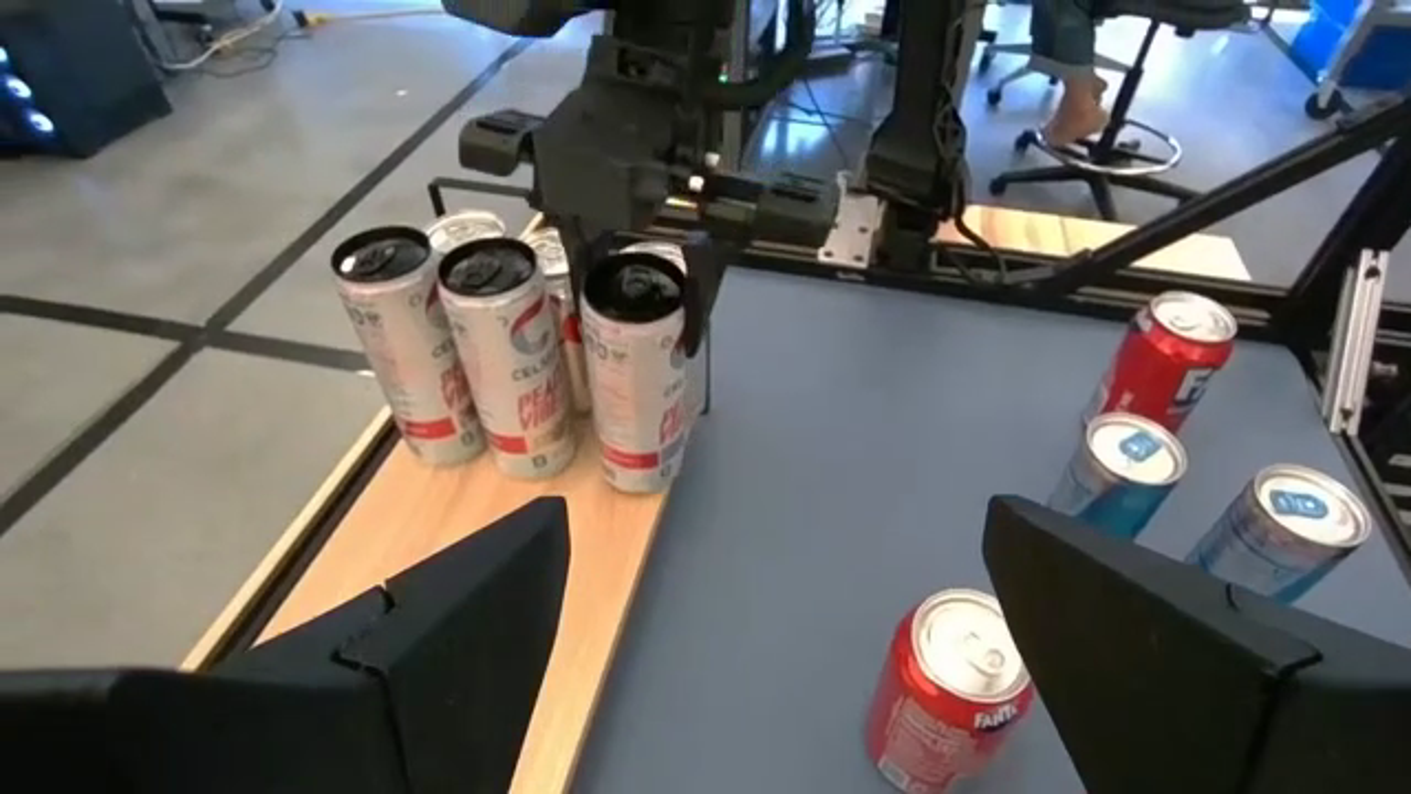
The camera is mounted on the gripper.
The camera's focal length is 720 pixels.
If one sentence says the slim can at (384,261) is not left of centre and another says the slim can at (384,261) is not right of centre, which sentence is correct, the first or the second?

the second

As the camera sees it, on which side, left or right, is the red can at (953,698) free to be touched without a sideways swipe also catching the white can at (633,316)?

right

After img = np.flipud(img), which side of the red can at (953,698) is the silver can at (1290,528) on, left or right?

right

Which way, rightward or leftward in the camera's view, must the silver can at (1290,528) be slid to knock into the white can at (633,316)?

leftward

